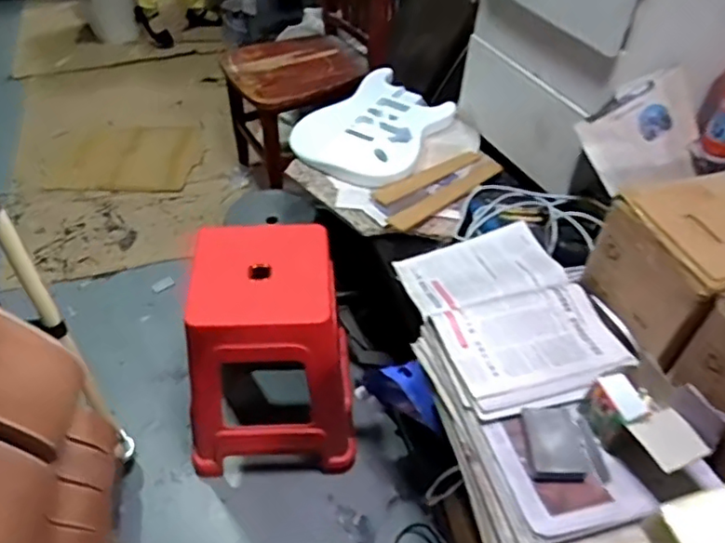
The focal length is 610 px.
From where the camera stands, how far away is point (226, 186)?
6.601 ft

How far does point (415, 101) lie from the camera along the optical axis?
1560 mm

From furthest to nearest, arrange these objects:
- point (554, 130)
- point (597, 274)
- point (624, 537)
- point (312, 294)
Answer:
point (554, 130) → point (312, 294) → point (597, 274) → point (624, 537)

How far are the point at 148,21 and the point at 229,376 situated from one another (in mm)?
1851

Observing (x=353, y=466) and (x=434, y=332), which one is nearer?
(x=434, y=332)

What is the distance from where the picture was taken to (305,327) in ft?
3.644

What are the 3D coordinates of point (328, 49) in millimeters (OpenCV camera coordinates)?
(-102, -666, 1834)

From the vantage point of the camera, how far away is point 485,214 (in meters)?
1.312

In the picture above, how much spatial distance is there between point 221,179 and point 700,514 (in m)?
1.725

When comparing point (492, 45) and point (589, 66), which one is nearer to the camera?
point (589, 66)

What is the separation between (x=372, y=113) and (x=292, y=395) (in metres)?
0.723

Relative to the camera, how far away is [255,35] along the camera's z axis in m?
2.719

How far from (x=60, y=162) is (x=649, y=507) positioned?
2124 mm

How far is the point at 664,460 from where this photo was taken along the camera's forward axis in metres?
0.799

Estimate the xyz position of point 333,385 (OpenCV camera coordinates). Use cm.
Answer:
(-5.9, 22.9, 122.9)

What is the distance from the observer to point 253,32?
270.7 centimetres

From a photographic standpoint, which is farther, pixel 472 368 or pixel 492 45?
pixel 492 45

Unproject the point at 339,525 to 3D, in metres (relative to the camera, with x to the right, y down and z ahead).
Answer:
(-0.050, 0.540, 1.299)

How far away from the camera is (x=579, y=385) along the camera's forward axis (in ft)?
3.101

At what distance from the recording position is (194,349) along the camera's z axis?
113.4 cm

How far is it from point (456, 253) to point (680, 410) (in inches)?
18.79

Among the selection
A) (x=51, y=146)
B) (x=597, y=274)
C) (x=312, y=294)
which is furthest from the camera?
(x=51, y=146)

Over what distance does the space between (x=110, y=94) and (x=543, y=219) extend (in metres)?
1.967
